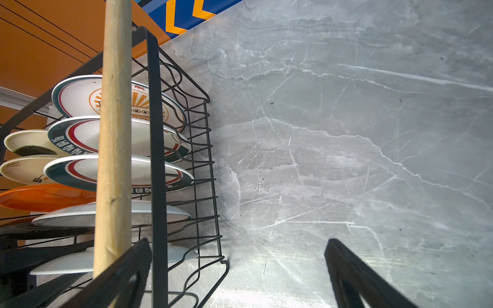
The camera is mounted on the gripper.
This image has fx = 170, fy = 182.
Measured from the fingertips, the orange plate near 50,200 is 44.7 cm away.
Measured at the fingertips, my distance to the wooden handle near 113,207 is 7.7 cm.
The camera sees the white plate near 76,94 at a depth of 23.5 cm.
In the gripper's forward direction, the gap from the tips to the dish rack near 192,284 measures 9.9 cm.
To aim the arm at the white plate near 76,94, jog it 22.1 cm to the left and 4.4 cm up.
Viewed through the wrist-mounted camera, the dish rack is displaced vertically from the gripper's boresight by 22.5 cm down.
